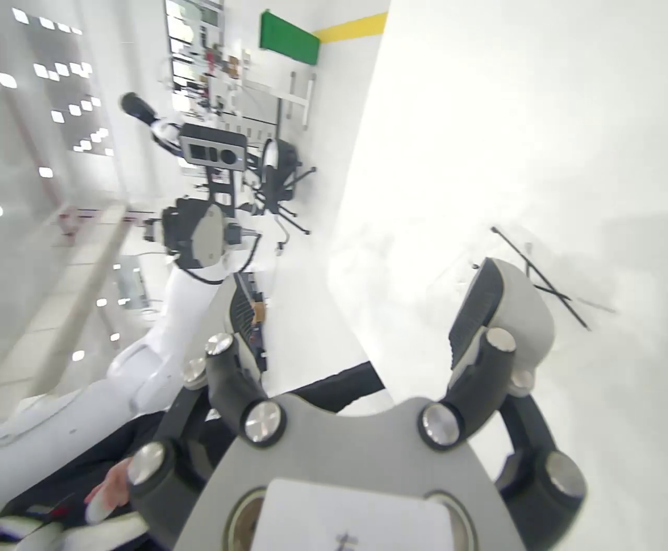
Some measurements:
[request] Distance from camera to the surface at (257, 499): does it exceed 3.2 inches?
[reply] no
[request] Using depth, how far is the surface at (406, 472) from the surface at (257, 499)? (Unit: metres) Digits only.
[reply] 0.032
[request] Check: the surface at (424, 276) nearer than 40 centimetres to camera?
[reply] yes
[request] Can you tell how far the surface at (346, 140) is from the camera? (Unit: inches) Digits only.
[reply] 69.0
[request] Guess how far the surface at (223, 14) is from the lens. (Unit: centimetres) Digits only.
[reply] 462.1
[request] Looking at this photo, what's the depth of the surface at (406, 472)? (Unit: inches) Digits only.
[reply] 2.0
